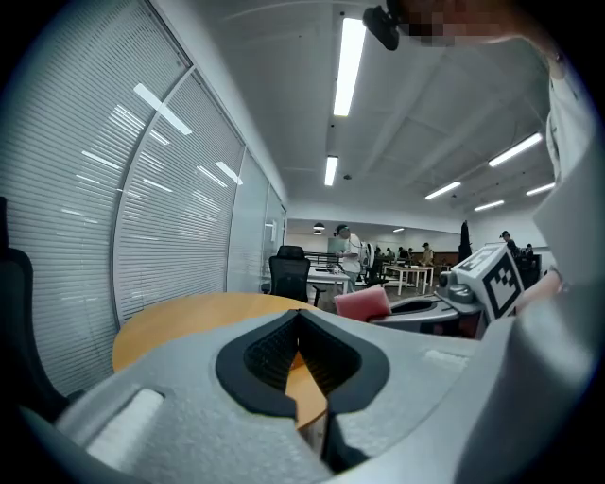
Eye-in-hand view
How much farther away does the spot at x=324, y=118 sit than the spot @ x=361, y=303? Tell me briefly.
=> It's 2.16 meters farther away.
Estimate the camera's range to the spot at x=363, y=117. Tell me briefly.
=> The spot at x=363, y=117 sits about 2.25 meters away.
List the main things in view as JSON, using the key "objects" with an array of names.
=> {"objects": ["gripper", "round table", "office chairs", "window blinds", "ceiling lights", "black and white marker cube", "desks", "people"]}
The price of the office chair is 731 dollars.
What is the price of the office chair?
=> The office chair costs 731 dollars.
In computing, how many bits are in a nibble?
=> Four bits
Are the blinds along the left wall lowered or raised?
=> The blinds along the left wall are lowered.
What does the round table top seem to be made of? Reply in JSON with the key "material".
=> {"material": "wood"}
